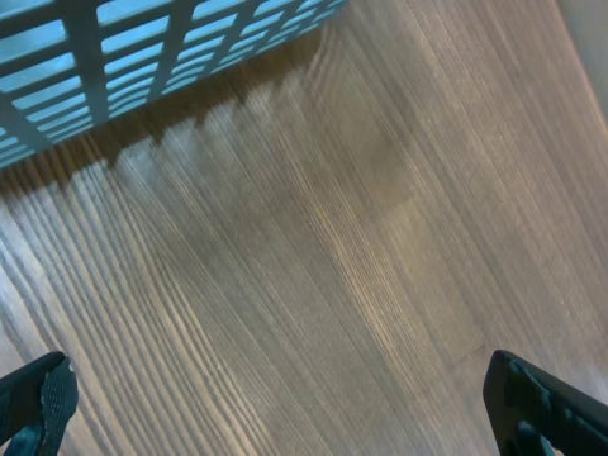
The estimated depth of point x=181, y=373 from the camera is 30.4 centimeters.
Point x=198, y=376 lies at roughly 30.9 centimeters from the camera.
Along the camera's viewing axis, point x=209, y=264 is 31.6 centimeters out.
